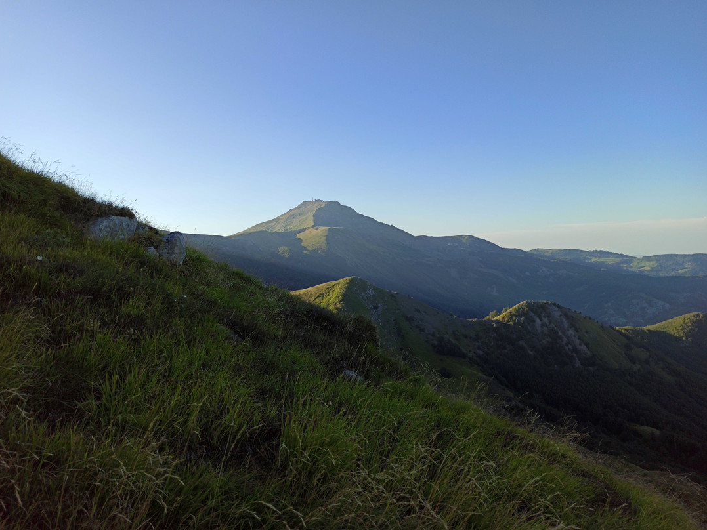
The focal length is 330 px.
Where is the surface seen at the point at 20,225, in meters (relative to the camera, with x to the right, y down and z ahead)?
(-6.02, -0.70, 5.90)

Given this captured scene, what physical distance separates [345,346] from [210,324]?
3393 mm

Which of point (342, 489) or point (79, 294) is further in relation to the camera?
point (79, 294)

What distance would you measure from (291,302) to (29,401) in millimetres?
7551

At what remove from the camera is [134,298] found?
497 centimetres

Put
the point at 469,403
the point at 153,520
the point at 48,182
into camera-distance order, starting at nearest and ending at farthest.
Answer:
the point at 153,520 → the point at 469,403 → the point at 48,182

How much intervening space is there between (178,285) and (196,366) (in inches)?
120

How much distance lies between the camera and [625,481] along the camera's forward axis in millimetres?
5888

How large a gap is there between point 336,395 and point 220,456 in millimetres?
1949

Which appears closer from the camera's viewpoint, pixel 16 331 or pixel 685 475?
pixel 16 331

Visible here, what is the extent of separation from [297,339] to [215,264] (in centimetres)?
631

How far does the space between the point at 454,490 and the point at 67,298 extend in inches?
206

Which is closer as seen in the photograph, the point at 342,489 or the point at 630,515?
the point at 342,489

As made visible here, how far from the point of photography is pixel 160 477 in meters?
2.21

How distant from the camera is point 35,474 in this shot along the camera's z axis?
6.60 ft

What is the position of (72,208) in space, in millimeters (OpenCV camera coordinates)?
(-7380, -1476, 8577)

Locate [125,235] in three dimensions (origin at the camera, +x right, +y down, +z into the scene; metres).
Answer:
(-5.74, -0.74, 8.20)

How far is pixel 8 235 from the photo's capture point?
5.21m

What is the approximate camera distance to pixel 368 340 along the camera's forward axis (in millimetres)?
9723

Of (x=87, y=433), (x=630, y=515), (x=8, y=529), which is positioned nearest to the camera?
(x=8, y=529)

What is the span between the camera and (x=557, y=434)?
23.4ft

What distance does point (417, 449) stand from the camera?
139 inches

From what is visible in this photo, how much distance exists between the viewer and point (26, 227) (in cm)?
596
